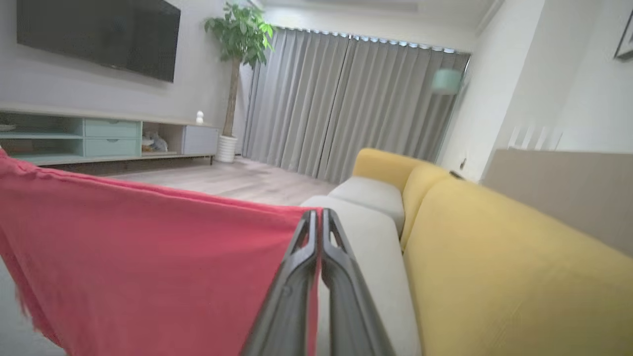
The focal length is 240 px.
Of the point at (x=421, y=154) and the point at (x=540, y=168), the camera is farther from the point at (x=421, y=154).
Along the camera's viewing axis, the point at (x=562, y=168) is 0.77 m out.
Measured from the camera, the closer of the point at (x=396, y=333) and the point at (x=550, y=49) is the point at (x=396, y=333).
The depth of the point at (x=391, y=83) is 3.17 m.
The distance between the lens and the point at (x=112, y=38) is 1.85 m.
